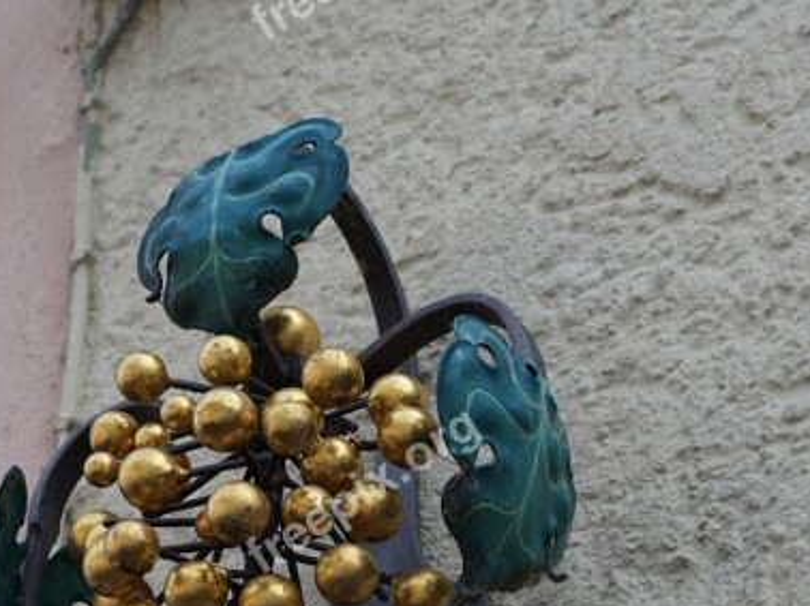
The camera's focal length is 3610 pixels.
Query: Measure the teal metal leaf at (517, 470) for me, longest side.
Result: Maybe 15 cm.
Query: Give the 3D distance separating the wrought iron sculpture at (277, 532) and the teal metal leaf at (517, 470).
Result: Straight line: 17 cm.
